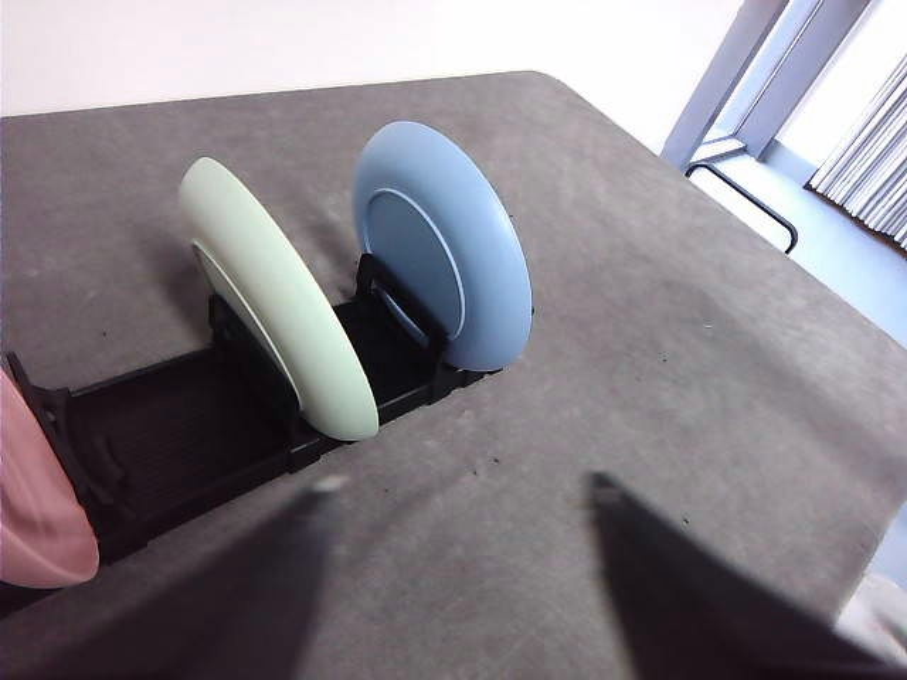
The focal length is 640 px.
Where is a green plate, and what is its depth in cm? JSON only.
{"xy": [278, 315], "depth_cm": 32.5}
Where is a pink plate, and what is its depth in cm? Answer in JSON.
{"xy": [40, 496], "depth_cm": 33.2}
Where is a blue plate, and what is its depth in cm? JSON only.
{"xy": [442, 244], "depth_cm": 41.1}
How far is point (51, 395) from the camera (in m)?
0.401
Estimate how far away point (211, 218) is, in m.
0.332
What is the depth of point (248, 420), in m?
0.461
